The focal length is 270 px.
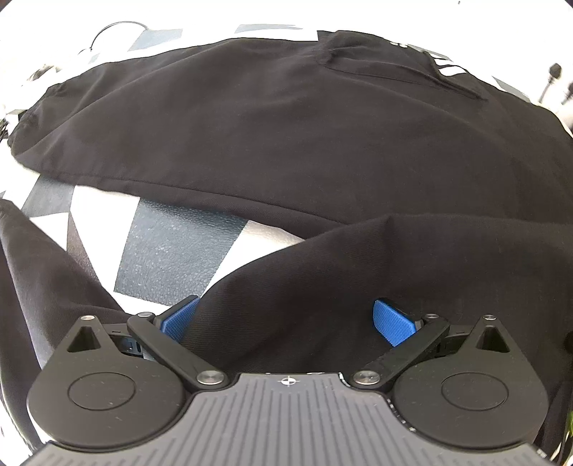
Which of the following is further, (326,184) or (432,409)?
(326,184)

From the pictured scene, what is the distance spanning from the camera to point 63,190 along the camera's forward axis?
0.619 ft

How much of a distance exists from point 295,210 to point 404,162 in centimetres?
10.7

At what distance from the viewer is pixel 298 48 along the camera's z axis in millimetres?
290

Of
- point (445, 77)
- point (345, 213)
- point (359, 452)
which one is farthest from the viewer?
point (445, 77)

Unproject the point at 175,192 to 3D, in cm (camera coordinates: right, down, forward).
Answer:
(-8.9, -3.5, 19.4)

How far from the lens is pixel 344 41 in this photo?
31.0 cm

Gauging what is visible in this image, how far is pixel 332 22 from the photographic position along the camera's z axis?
0.36 meters

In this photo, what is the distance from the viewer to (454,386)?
0.160 ft

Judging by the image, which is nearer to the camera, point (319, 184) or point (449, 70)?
point (319, 184)

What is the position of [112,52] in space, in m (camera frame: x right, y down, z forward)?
(-0.291, -0.303, 0.286)

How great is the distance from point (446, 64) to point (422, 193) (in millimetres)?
300

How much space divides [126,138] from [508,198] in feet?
1.24

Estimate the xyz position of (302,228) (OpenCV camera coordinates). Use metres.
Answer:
(0.010, -0.006, 0.186)

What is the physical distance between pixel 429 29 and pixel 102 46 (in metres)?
0.62

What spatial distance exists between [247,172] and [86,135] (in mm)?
202

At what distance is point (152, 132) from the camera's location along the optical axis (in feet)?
0.71

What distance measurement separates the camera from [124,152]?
0.21 meters

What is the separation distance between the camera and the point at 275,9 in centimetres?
33.4

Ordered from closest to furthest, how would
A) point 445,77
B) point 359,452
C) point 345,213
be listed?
point 359,452
point 345,213
point 445,77

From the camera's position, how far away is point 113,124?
21.8cm

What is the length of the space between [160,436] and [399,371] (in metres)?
0.06

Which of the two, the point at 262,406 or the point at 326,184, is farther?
the point at 326,184
